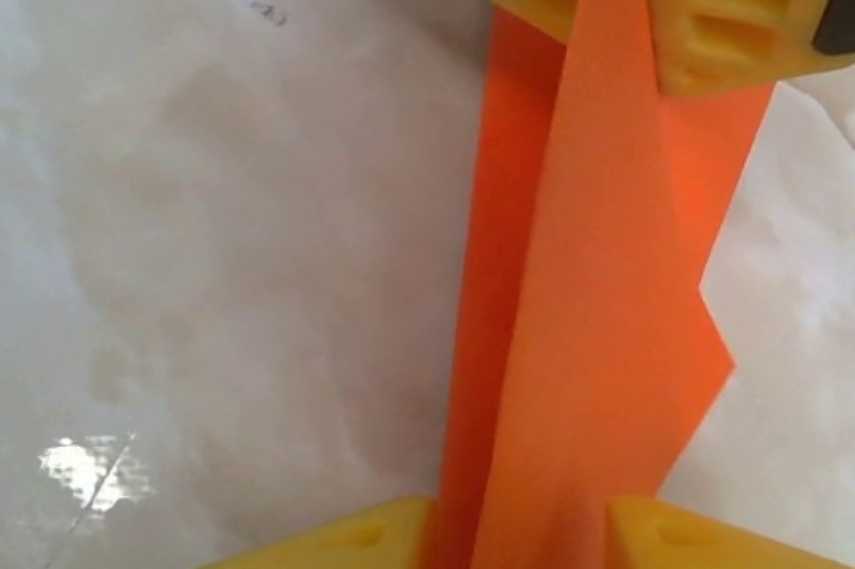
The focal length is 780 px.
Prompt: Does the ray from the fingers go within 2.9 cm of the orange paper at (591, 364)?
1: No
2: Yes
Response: 2

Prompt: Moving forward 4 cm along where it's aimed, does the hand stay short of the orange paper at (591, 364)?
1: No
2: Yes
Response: 1

